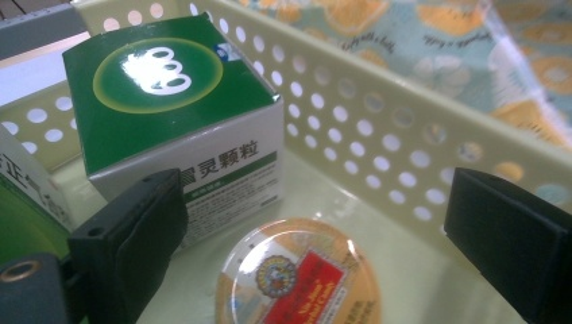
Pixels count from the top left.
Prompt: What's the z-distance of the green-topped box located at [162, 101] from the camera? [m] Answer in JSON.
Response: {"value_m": 0.116}

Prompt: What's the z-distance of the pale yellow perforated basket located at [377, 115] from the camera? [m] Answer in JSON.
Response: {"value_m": 0.137}

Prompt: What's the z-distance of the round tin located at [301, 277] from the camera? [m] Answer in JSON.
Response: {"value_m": 0.128}

